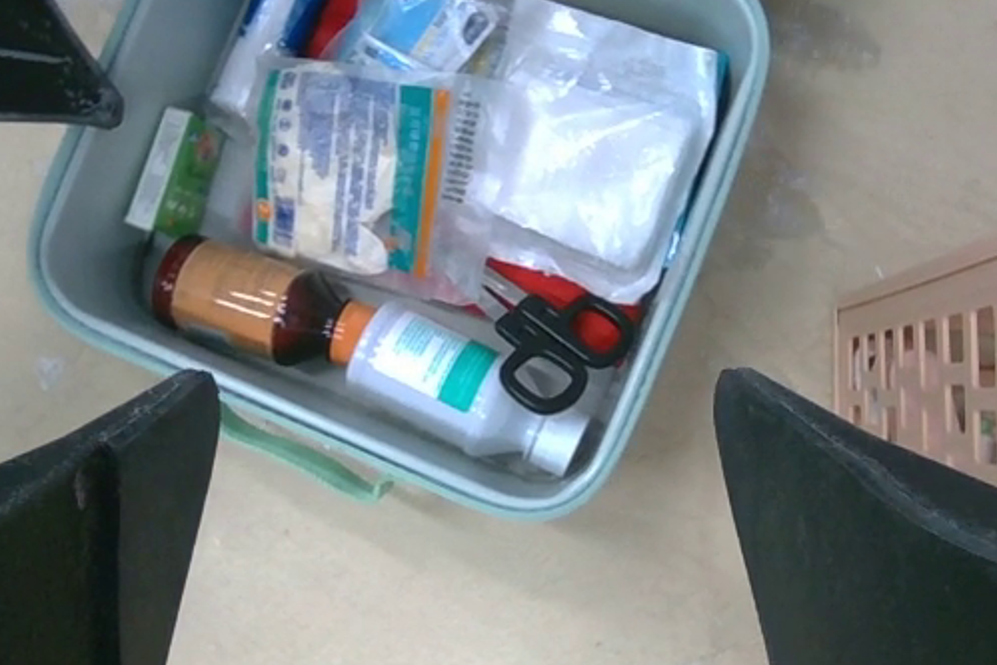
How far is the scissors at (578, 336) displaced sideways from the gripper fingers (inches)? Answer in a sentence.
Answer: The side offset from the fingertips to the scissors at (578, 336) works out to 1.8in right.
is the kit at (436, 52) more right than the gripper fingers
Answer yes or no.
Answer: No
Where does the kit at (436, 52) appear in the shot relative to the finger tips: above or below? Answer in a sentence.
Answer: In the shot, the kit at (436, 52) is above the finger tips.
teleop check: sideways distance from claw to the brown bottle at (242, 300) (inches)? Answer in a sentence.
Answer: Compared with the fingertips, the brown bottle at (242, 300) sits off to the side by 3.8in left.
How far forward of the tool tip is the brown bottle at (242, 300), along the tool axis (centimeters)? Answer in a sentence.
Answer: In the pointing direction, the distance still to close between the jaws and the brown bottle at (242, 300) is 14.8cm.
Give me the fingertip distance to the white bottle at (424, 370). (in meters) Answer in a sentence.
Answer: Distance from the claw tips to the white bottle at (424, 370) is estimated at 0.207m.
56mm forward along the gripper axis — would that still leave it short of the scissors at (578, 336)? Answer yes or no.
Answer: Yes
